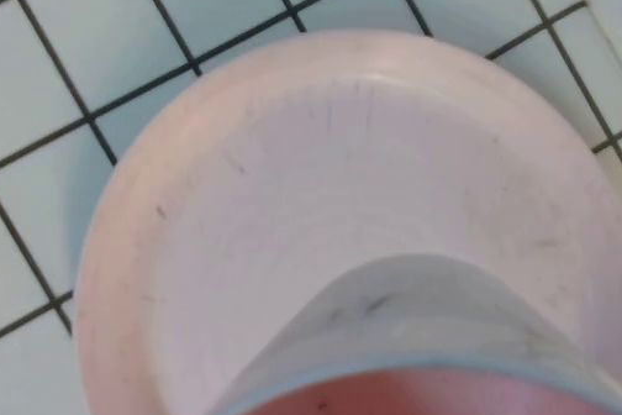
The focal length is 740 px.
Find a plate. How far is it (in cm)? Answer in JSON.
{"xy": [331, 153], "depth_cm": 29.4}
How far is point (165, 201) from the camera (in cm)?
28.4
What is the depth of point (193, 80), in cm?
29.3
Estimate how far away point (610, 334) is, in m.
0.304
